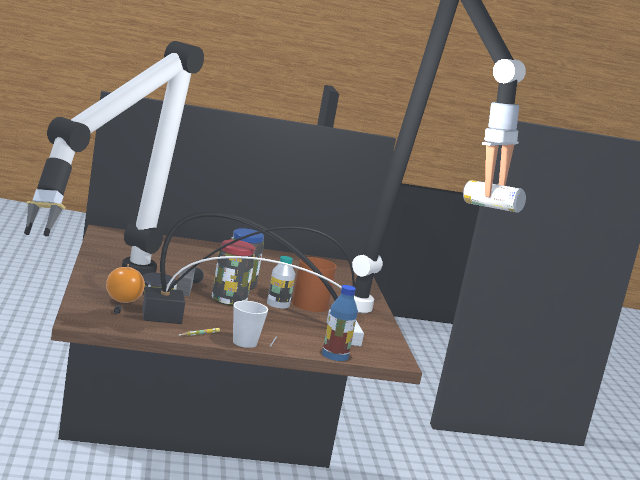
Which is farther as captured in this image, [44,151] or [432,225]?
[44,151]

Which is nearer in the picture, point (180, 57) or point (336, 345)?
point (336, 345)

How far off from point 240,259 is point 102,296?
1.055 feet

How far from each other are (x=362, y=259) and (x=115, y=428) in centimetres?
100.0

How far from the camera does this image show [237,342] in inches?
86.57

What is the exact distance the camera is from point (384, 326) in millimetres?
2479

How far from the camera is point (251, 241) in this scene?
2511mm

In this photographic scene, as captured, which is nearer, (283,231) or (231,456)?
(283,231)

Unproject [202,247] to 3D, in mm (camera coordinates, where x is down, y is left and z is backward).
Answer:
(20, 319, -2821)

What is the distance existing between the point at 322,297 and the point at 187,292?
321 mm

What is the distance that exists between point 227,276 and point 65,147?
469 millimetres

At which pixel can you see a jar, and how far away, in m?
(233, 273), 2.395 m

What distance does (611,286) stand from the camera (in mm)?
3450

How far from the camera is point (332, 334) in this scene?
2207 mm

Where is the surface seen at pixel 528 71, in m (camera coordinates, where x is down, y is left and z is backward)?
(-0.818, -1.013, -5.040)

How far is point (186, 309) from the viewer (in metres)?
2.350

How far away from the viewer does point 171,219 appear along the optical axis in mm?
2857

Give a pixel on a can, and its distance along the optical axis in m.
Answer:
(496, 198), 2.286 m

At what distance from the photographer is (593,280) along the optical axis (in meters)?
3.436
